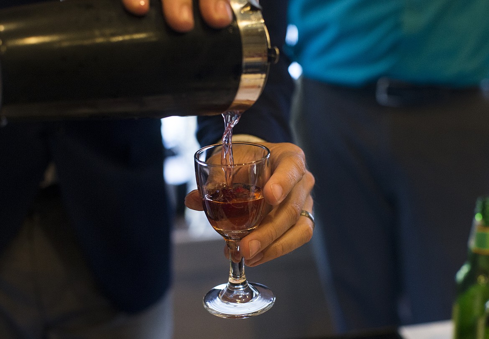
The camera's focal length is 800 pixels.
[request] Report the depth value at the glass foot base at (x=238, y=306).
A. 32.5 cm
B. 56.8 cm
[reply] B
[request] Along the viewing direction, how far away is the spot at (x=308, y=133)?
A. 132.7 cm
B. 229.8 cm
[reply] A
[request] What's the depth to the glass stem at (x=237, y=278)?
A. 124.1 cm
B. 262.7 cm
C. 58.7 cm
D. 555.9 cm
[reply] C
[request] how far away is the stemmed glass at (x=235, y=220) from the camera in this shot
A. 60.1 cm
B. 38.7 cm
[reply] A
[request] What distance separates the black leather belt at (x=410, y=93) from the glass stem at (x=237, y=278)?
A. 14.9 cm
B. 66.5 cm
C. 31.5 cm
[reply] B
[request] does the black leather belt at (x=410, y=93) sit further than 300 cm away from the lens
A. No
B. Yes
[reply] A
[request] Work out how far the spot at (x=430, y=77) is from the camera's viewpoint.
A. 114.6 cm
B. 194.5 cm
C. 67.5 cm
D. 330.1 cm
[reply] A
